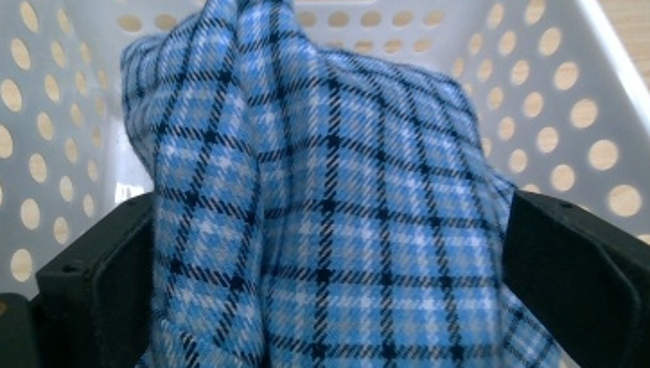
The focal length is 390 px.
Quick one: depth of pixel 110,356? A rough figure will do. 0.06 m.
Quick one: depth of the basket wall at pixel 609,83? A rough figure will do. 0.11 m.
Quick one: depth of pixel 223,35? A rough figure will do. 0.07 m.
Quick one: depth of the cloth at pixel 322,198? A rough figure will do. 0.06 m.
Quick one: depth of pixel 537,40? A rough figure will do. 0.14 m.
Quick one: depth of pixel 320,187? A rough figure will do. 0.06 m.
